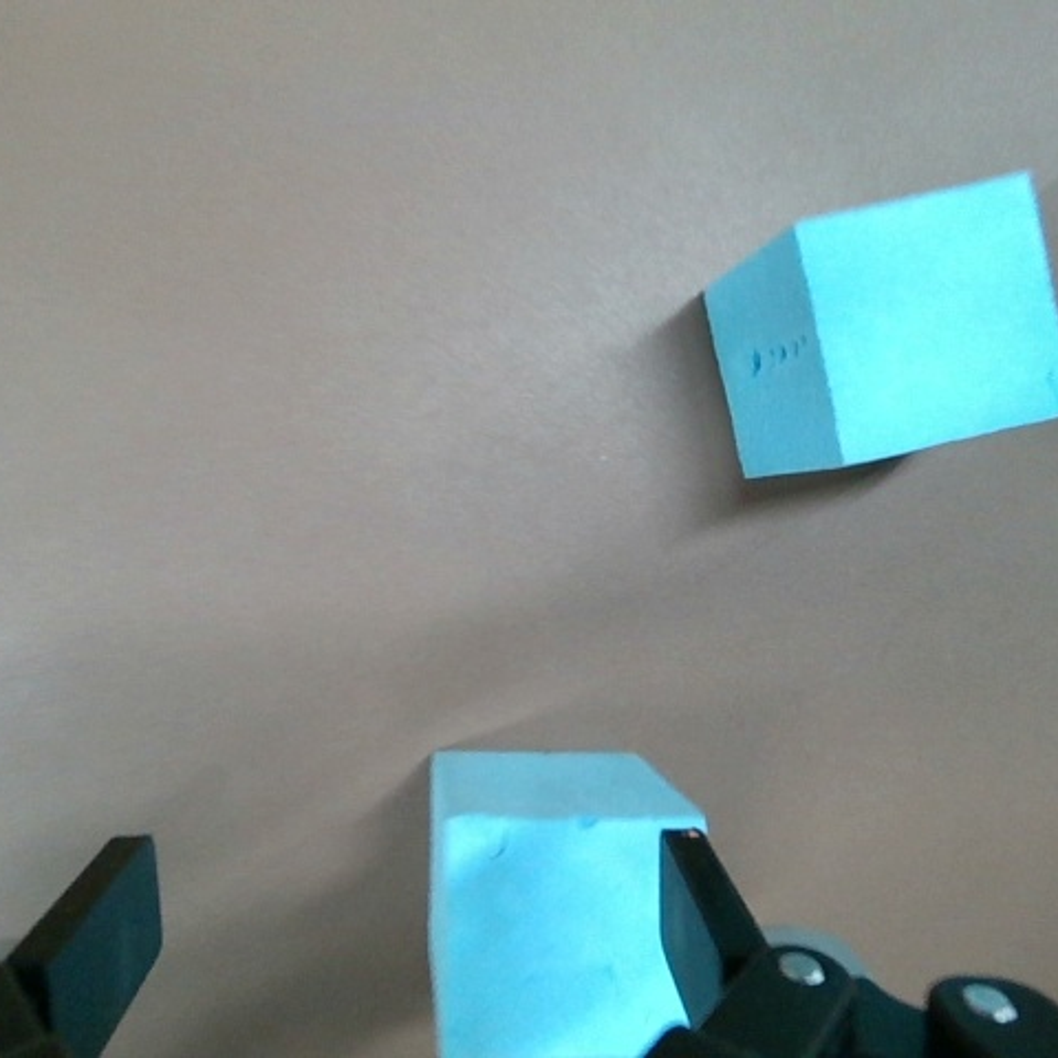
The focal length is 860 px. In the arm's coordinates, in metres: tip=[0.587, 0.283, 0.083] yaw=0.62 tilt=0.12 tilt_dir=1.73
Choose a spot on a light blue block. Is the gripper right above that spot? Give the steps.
Light blue block: at (541, 904)
Spot straight below the gripper: (413, 731)
Error right in the image: about 0.029 m
Error up in the image: about -0.028 m
Image right, in the arm's axes = (cos(yaw), sin(yaw)) = (cos(0.62), sin(0.62)) = (0.814, 0.581)
Image up, in the arm's axes = (-sin(yaw), cos(yaw)) = (-0.581, 0.814)
Move = error right * image right + error up * image up = 0.029 * (0.814, 0.581) + (-0.028) * (-0.581, 0.814) = (0.040, -0.006) m
Goal = tip + move = (0.587, 0.283) + (0.040, -0.006) = (0.627, 0.277) m
Length of the move = sqrt(0.040^2 + (-0.006)^2) = 0.040 m
Lined up (within 0.02 m)? 0.040 >= 0.02, so no
